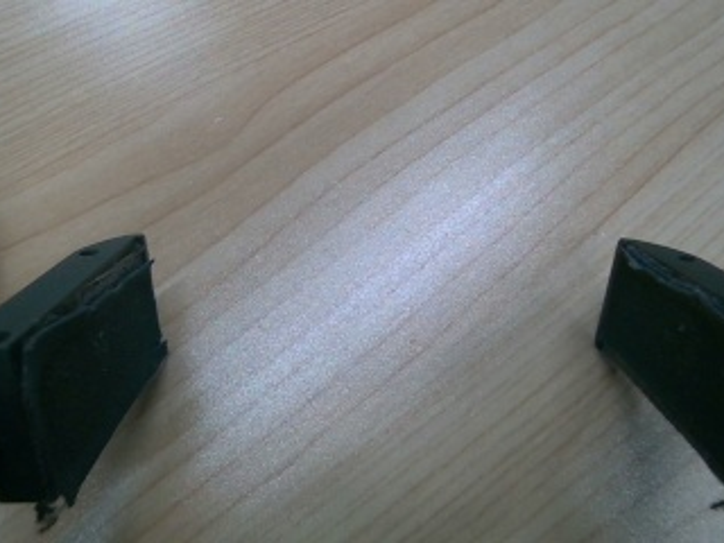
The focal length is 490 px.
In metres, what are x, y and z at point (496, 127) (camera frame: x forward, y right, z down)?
(0.124, 0.034, -0.036)

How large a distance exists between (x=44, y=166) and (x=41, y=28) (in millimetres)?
46

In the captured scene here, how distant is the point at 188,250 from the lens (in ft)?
0.35

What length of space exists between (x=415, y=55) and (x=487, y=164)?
0.04 meters

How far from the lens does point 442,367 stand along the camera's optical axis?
3.93 inches

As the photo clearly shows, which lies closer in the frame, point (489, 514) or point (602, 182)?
point (489, 514)

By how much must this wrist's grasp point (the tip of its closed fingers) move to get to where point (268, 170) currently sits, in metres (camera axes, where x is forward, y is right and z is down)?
(0.004, -0.029, -0.026)

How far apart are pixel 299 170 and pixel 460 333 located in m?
0.05

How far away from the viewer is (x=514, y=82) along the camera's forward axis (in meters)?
0.13

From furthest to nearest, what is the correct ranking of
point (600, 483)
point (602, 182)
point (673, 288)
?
point (602, 182), point (600, 483), point (673, 288)

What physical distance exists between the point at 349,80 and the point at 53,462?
0.11m

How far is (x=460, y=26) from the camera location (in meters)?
0.14

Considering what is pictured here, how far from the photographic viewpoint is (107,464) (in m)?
0.09

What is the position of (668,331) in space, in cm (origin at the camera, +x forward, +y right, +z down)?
(7.6, 4.6, 0.9)

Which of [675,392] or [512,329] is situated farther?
[512,329]

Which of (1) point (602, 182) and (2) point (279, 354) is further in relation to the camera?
(1) point (602, 182)

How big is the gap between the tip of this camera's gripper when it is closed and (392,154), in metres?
0.03

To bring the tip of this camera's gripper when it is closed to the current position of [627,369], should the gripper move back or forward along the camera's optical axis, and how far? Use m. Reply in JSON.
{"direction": "back", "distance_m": 0.025}

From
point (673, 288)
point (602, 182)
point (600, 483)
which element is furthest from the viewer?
point (602, 182)

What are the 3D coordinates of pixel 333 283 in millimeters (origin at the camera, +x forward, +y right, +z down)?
(106, -6, 3)

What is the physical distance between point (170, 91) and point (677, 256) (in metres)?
0.12

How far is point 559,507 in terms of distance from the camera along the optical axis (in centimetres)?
9.1

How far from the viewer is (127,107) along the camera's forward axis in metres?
0.12

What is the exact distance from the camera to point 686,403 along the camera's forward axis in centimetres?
7.4

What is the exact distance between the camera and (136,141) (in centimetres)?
11.7

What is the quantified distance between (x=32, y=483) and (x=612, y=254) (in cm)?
11.5

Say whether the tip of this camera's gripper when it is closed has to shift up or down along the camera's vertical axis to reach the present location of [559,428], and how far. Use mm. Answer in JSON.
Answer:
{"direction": "down", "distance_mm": 29}
